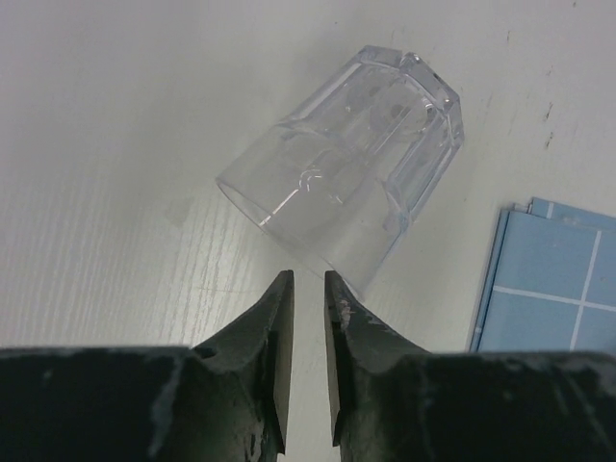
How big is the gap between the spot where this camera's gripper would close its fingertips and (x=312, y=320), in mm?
71

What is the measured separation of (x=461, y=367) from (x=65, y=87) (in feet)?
0.749

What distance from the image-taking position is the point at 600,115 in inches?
8.80

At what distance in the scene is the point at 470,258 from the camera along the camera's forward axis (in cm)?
22.0

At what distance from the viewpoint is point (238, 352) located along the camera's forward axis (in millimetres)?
75

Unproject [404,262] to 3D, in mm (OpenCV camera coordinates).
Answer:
(52, 18, 216)

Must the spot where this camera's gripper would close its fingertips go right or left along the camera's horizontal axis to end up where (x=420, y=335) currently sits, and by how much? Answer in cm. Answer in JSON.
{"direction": "right", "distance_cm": 6.5}

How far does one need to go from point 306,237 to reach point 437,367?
0.187 meters

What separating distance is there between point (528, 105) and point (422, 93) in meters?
0.066

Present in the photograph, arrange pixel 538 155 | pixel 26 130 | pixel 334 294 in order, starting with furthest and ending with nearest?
1. pixel 538 155
2. pixel 26 130
3. pixel 334 294

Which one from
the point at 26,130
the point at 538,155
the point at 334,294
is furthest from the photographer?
the point at 538,155

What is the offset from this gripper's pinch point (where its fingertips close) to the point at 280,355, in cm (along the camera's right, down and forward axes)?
(-0.4, 0.5, -7.6)

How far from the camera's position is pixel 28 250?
194 millimetres

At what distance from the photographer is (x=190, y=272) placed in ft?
0.668

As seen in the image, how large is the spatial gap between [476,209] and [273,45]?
147 mm

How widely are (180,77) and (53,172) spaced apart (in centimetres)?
8.2

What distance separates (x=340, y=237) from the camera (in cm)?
21.8

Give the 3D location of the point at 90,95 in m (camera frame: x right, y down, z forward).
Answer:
(-0.115, -0.070, 0.193)

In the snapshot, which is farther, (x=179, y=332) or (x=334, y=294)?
(x=179, y=332)

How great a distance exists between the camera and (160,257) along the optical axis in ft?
0.661

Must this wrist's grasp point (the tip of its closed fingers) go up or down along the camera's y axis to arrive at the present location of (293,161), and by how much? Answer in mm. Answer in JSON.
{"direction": "up", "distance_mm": 59}

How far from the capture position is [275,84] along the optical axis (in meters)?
0.202

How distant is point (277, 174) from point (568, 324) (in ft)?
0.654

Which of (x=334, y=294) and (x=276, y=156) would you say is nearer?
(x=334, y=294)

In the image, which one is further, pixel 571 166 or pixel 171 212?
pixel 571 166

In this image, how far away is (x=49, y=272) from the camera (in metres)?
0.196

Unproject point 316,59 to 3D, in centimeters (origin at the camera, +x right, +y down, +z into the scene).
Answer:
(0.1, -9.3, 20.3)
